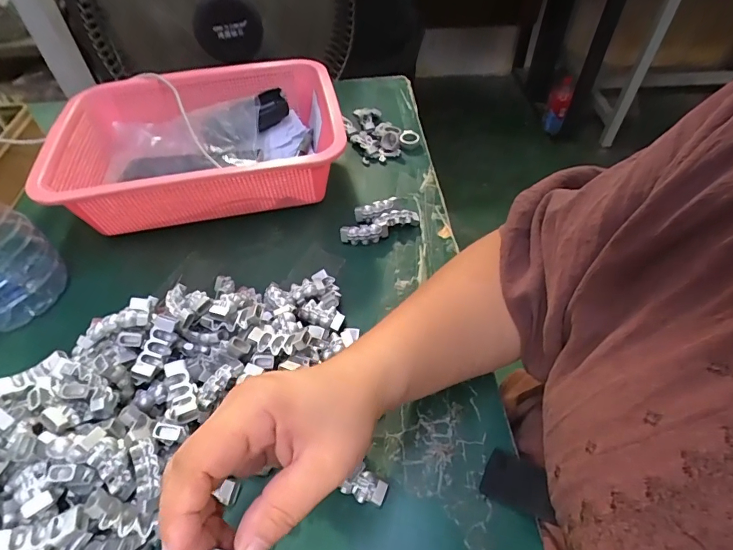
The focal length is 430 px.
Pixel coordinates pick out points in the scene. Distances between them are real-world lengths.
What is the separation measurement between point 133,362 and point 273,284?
0.127 metres

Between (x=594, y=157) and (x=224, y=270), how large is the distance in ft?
6.496

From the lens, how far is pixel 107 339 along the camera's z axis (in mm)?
318

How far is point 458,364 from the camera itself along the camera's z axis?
291mm

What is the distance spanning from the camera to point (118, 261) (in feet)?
1.461

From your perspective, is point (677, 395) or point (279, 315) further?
point (279, 315)

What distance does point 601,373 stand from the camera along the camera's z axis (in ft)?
0.723

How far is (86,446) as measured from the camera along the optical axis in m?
0.252

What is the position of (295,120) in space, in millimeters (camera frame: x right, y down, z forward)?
(-91, -197, 548)

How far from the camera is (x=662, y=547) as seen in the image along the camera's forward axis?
17.5 centimetres

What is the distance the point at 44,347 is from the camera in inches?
15.30

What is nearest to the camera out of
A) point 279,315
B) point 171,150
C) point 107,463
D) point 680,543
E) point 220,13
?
point 680,543

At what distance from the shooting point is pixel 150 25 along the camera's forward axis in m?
0.621

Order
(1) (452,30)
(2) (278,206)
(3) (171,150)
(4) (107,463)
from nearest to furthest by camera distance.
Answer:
1. (4) (107,463)
2. (2) (278,206)
3. (3) (171,150)
4. (1) (452,30)

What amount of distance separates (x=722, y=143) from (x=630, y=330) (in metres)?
0.091

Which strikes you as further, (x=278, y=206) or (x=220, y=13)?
(x=220, y=13)

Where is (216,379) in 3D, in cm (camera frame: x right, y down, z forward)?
(-10.8, 7.5, 30.8)

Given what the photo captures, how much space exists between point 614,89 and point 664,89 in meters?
0.234

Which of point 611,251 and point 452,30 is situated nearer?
point 611,251

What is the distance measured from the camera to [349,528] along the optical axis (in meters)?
0.279

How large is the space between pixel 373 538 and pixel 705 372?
21.1 cm

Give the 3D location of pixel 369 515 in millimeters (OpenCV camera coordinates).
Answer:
(2, 159, 283)

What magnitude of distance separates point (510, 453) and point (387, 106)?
48.0 cm
